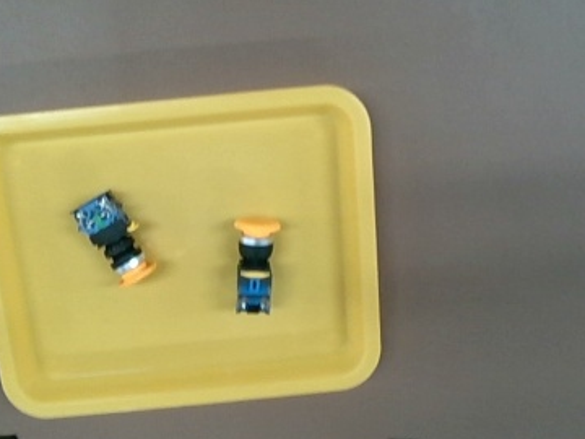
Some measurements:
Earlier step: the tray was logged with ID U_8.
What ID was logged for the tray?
The tray was logged with ID U_8.
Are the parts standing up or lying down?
Lying on their sides
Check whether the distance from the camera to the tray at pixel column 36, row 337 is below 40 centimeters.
nope
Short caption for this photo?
Two small parts on a tray
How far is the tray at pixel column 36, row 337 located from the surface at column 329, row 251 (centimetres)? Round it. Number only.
27
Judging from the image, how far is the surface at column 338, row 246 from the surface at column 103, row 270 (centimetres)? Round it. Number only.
21
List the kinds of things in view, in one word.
Buttons, tray
